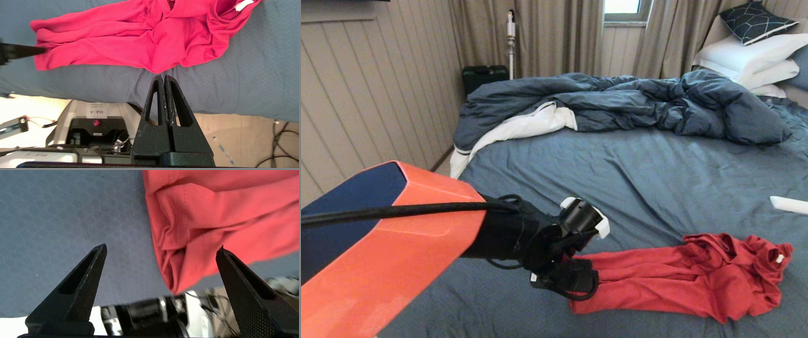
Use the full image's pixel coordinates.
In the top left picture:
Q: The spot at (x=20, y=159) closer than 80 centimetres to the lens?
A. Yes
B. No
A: A. Yes
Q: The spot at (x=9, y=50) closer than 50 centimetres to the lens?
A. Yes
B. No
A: A. Yes
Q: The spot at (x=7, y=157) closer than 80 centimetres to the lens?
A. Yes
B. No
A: A. Yes
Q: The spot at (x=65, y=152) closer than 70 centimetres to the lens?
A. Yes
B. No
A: A. Yes
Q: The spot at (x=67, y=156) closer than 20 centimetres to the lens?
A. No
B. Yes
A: A. No
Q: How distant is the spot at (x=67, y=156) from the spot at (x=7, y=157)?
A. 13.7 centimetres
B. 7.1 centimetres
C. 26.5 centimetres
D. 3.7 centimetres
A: A. 13.7 centimetres
